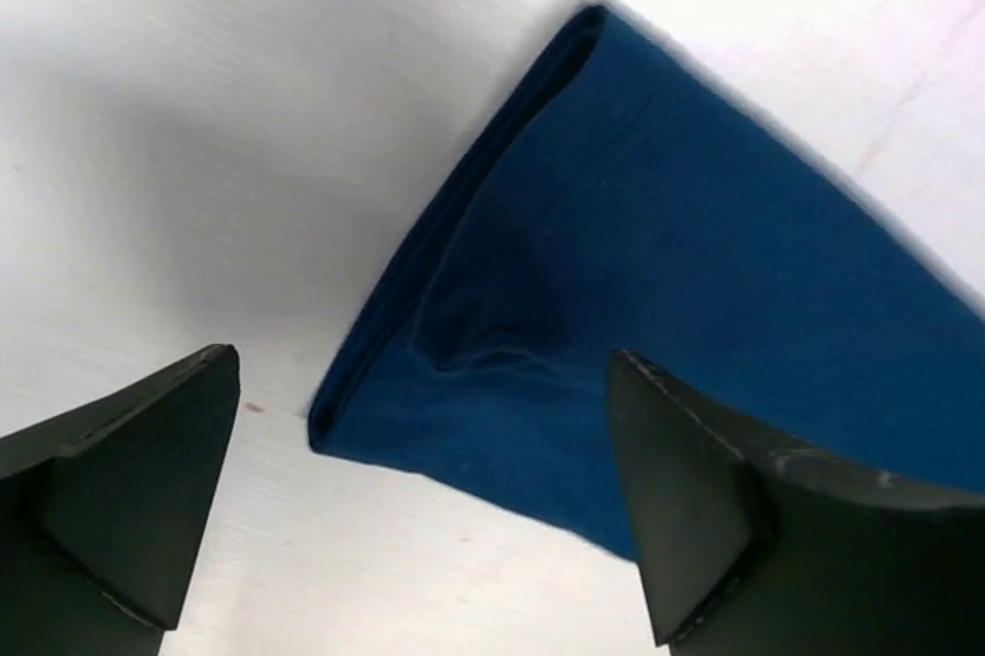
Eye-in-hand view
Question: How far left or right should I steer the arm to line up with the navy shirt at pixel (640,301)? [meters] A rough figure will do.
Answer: right by 0.07 meters

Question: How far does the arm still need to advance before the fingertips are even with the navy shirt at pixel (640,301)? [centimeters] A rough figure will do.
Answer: 5 centimeters

